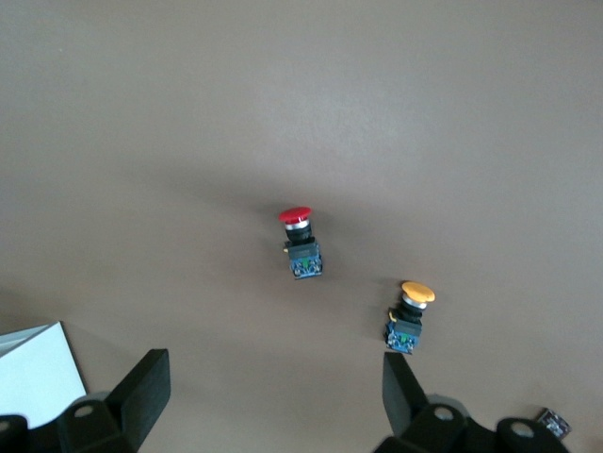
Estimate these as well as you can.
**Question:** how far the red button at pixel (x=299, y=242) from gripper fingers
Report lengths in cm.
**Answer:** 25.8

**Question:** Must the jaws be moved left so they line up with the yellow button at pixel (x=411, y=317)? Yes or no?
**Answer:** no

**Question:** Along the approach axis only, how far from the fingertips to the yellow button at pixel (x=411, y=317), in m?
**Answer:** 0.256

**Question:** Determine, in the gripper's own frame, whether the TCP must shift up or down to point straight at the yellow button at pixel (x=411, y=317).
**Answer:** down

